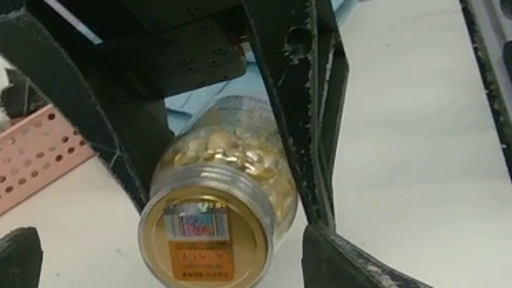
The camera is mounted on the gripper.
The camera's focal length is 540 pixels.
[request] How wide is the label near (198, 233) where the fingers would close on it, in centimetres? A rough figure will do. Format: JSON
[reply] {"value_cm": 2}
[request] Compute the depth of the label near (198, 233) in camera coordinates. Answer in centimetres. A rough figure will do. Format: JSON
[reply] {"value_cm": 15}
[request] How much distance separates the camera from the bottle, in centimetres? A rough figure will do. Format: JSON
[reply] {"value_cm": 15}
